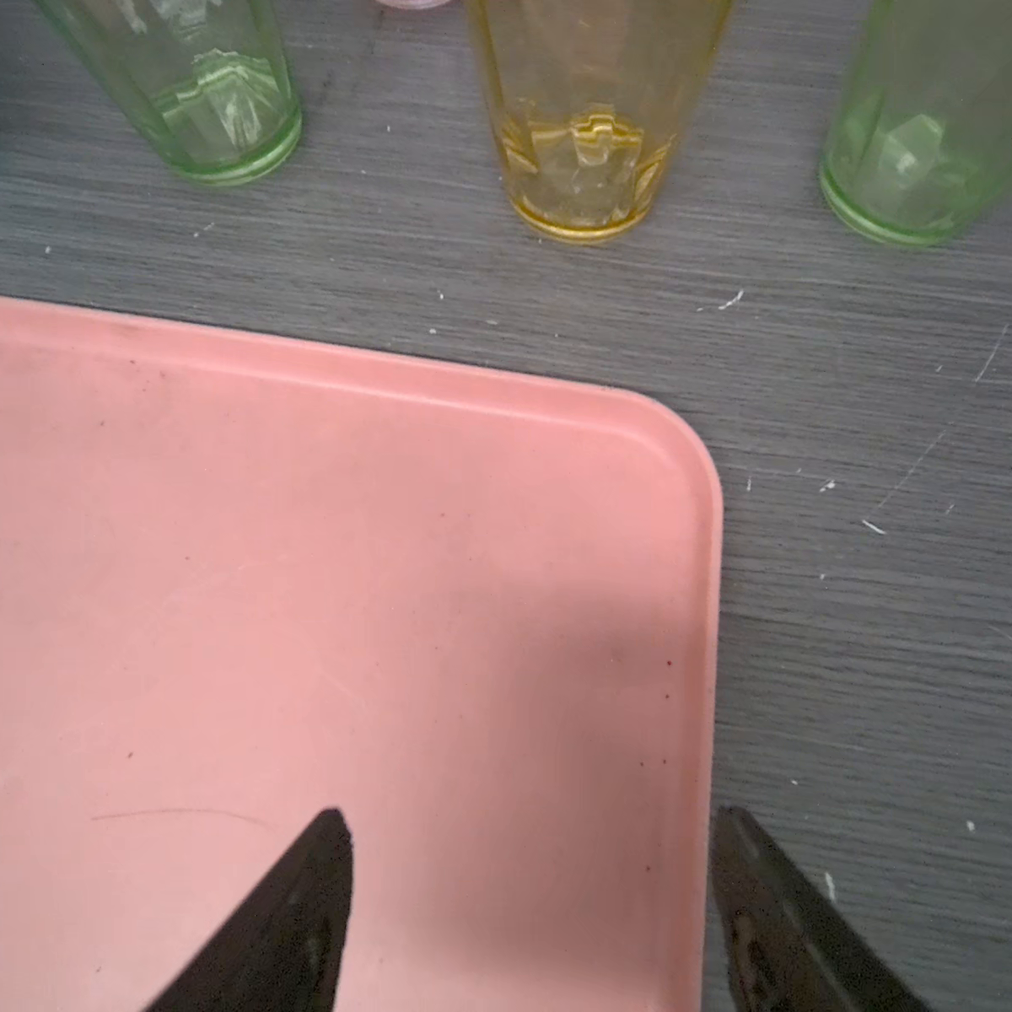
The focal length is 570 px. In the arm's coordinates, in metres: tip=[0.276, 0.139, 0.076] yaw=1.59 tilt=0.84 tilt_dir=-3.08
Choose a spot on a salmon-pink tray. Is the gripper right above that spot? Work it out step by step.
Salmon-pink tray: pixel (179, 584)
Going straight down, the gripper lands at: (545, 797)
Error right in the picture ≈ -0.110 m
Error up in the picture ≈ 0.055 m
Picture right, in the arm's axes = (cos(yaw), sin(yaw)) = (cos(1.59), sin(1.59)) = (-0.019, 1.000)
Picture up, in the arm's axes = (-sin(yaw), cos(yaw)) = (-1.000, -0.019)
Move = error right × picture right + error up × picture up = -0.110 × (-0.019, 1.000) + 0.055 × (-1.000, -0.019) = (-0.053, -0.111) m
New position = tip + move = (0.276, 0.139) + (-0.053, -0.111) = (0.223, 0.028) m
Length of the move = √((-0.053)² + (-0.111)²) = 0.123 m
Lined up (within 0.02 m)? 0.123 ≥ 0.02, so no
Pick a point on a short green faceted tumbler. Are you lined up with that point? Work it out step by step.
Short green faceted tumbler: pixel (977, 82)
Going straight down, the gripper lands at: (545, 797)
Error right in the picture ≈ 0.125 m
Error up in the picture ≈ 0.171 m
Picture right, in the arm's axes = (cos(yaw), sin(yaw)) = (cos(1.59), sin(1.59)) = (-0.019, 1.000)
Picture up, in the arm's axes = (-sin(yaw), cos(yaw)) = (-1.000, -0.019)
Move = error right × picture right + error up × picture up = 0.125 × (-0.019, 1.000) + 0.171 × (-1.000, -0.019) = (-0.173, 0.122) m
New position = tip + move = (0.276, 0.139) + (-0.173, 0.122) = (0.103, 0.261) m
Length of the move = √((-0.173)² + 0.122²) = 0.212 m
Lined up (within 0.02 m)? 0.212 ≥ 0.02, so no
